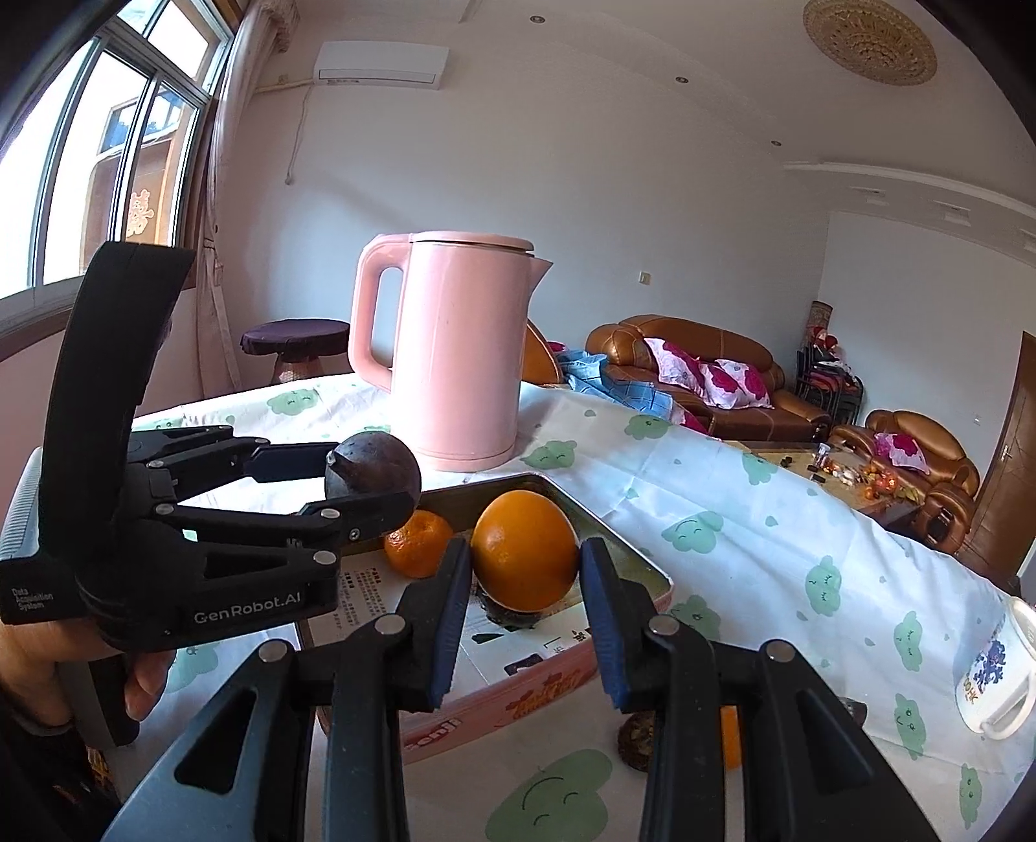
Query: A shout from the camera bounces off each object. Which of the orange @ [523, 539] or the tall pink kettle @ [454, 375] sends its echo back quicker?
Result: the orange
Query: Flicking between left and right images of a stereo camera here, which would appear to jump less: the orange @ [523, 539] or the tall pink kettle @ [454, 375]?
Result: the tall pink kettle
